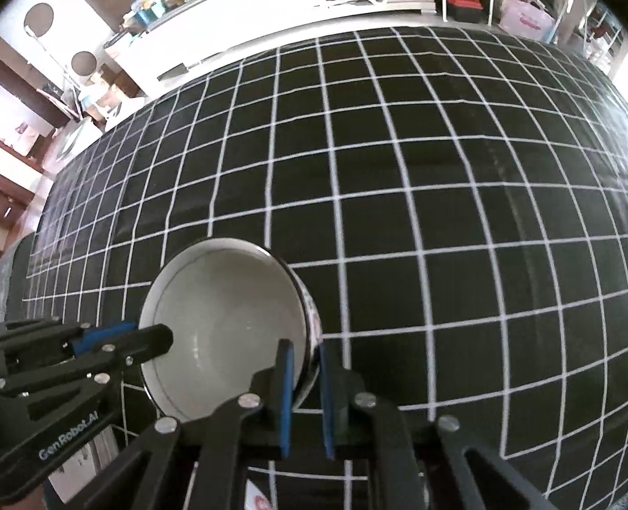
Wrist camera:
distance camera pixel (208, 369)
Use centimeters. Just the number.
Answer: 14.7
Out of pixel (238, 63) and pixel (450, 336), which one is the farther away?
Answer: pixel (238, 63)
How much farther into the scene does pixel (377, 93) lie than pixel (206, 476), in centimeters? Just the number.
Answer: 18.5
